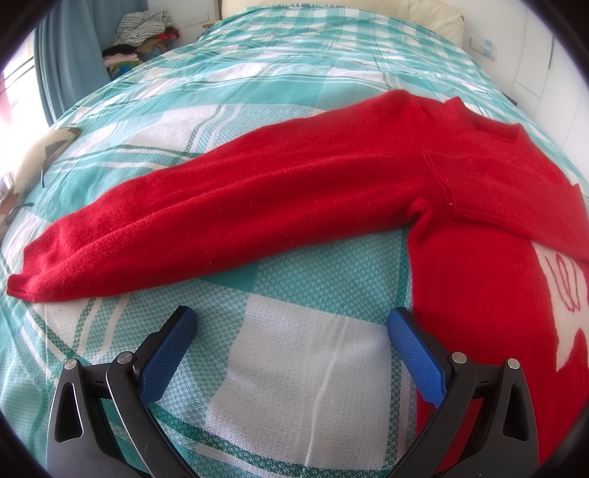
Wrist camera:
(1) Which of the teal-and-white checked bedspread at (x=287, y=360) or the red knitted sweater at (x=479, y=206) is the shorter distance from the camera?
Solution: teal-and-white checked bedspread
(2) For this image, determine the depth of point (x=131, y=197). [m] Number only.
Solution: 0.124
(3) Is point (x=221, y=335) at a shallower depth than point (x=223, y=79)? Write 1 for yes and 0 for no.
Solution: 1
